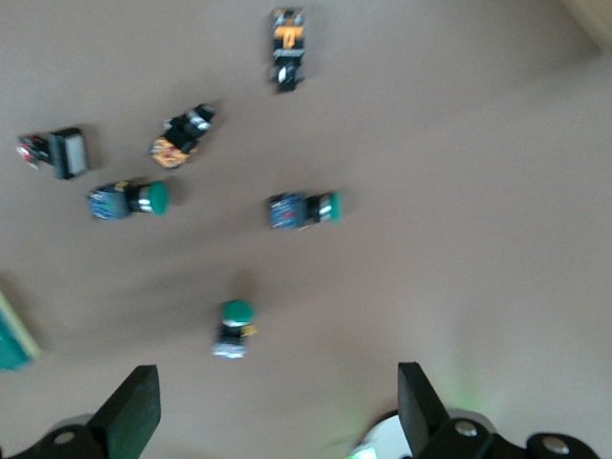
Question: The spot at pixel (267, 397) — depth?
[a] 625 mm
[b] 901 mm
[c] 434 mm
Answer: a

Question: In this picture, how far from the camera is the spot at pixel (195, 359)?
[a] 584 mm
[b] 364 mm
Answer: a

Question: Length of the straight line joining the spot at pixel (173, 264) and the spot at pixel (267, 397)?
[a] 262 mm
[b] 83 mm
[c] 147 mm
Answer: a

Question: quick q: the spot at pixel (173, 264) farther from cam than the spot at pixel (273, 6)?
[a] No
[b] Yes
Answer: b

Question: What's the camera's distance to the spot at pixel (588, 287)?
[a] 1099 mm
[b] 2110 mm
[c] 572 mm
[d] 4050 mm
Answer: c

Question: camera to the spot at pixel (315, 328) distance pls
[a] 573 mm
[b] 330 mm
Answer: a

